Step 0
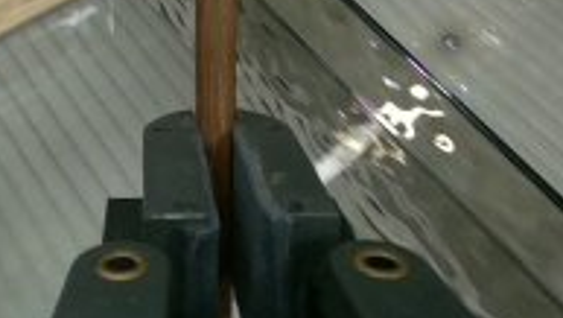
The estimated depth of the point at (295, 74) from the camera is 22 centimeters.
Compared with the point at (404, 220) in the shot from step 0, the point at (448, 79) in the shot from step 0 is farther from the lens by 8 centimeters.
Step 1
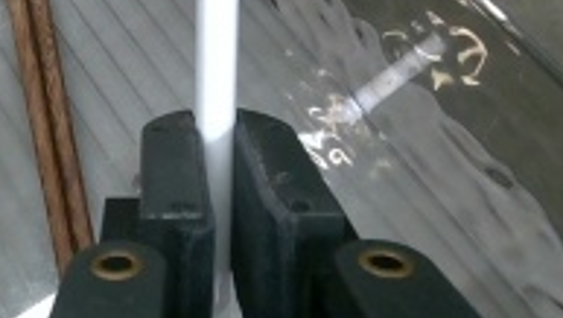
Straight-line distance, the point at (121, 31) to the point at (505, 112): 13 centimeters.
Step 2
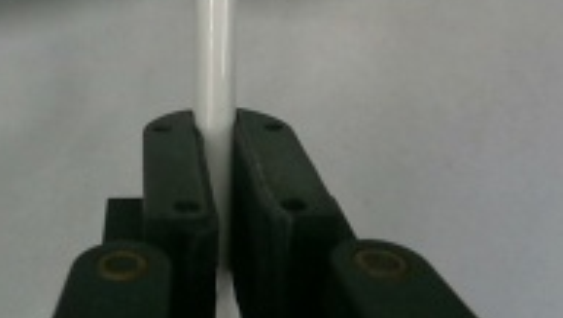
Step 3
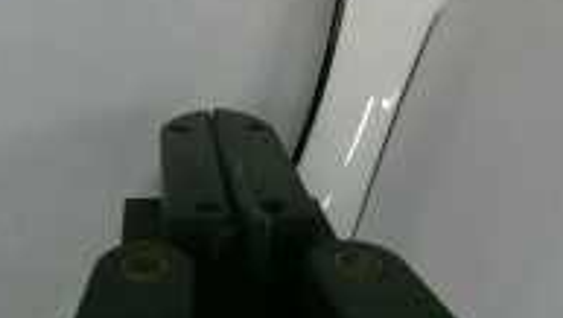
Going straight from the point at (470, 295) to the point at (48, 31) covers 9 centimeters.
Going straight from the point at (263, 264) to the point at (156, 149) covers 5 centimeters.
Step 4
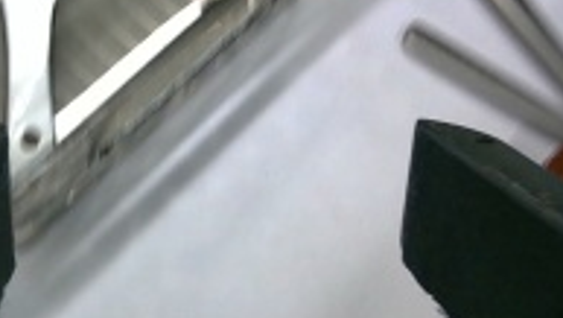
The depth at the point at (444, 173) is 10 centimeters.
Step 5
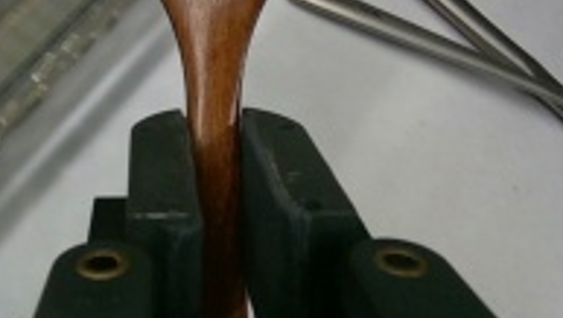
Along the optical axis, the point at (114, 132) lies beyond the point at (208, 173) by 12 centimeters.
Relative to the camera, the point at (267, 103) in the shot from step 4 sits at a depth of 23 centimeters.
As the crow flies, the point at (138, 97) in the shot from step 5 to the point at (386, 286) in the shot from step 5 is 17 centimeters.
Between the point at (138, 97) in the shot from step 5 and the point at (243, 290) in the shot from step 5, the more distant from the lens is the point at (138, 97) in the shot from step 5.
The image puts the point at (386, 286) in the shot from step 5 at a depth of 7 centimeters.
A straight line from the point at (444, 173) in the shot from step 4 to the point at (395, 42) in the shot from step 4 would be 17 centimeters long.
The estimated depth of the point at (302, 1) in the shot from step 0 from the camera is 23 centimeters.
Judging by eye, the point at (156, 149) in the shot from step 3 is 11 centimeters from the camera.
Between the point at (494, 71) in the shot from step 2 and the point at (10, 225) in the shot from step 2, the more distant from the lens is the point at (494, 71) in the shot from step 2.
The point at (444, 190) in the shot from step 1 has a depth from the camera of 21 centimeters.
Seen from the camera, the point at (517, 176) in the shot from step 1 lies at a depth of 18 centimeters.
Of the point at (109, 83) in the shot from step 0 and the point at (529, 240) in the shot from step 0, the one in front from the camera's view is the point at (529, 240) in the shot from step 0.
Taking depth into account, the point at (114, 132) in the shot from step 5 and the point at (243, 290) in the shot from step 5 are 13 centimeters apart.
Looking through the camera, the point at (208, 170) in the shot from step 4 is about 22 centimeters away.
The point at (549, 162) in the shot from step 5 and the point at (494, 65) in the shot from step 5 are 4 centimeters apart.
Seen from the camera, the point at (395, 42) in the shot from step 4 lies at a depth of 25 centimeters.
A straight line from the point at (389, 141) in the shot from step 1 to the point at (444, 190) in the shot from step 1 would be 2 centimeters long.
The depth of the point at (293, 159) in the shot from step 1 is 9 centimeters.
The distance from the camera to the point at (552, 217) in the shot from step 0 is 20 centimeters.
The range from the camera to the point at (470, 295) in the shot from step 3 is 13 centimeters.
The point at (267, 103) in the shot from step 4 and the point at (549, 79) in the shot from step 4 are 12 centimeters apart.
